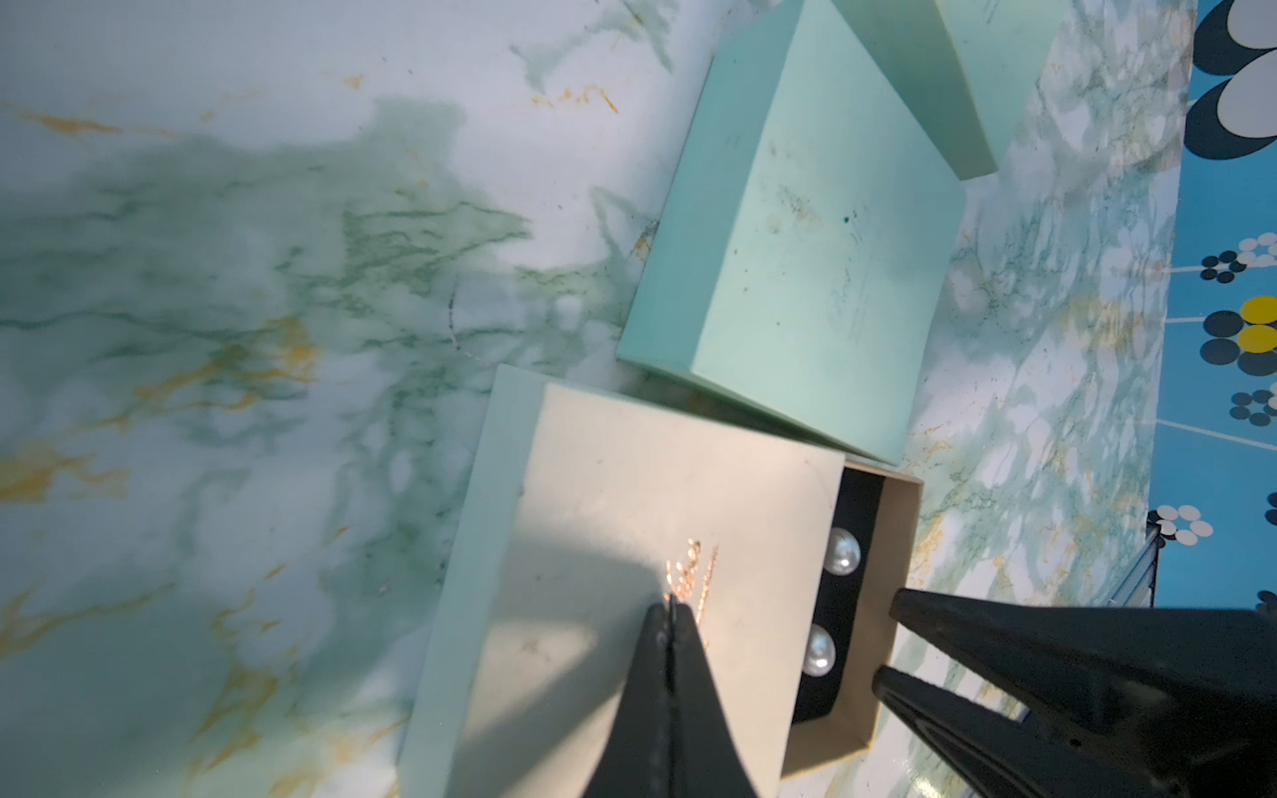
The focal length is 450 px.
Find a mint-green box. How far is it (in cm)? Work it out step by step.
Location: (795, 270)
Opposite edges: (756, 409), (871, 58)
Size in the image = √((871 - 756)² + (409 - 58)²) = 369 px
Physical size ≈ 9.3 cm
Distance = focal length × physical size / size in the image = 450 × 9.3 / 369 = 11.3 cm
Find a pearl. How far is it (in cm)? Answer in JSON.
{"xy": [818, 663], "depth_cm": 13.8}
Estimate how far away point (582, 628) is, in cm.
8.8
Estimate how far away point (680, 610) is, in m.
0.090
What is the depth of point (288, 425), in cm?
8.7
